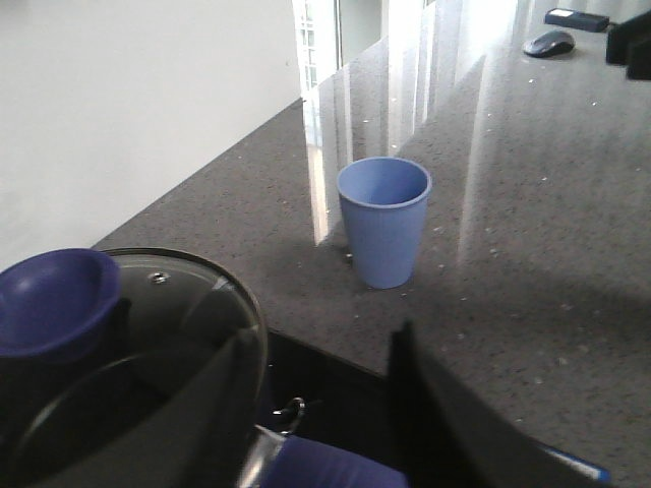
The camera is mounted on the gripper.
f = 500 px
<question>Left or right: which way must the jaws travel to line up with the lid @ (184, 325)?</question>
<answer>left</answer>
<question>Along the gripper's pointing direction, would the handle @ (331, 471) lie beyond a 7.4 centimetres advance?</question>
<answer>no</answer>
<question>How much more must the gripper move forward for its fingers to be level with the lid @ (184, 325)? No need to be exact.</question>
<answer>around 13 centimetres</answer>
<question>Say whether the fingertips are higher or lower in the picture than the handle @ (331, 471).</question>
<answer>higher</answer>
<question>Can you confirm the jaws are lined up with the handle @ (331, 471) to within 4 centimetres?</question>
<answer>no</answer>
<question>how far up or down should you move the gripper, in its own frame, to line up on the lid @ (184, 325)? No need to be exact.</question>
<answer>7 centimetres down</answer>
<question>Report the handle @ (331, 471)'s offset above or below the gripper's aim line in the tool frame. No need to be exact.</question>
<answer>9 centimetres down</answer>
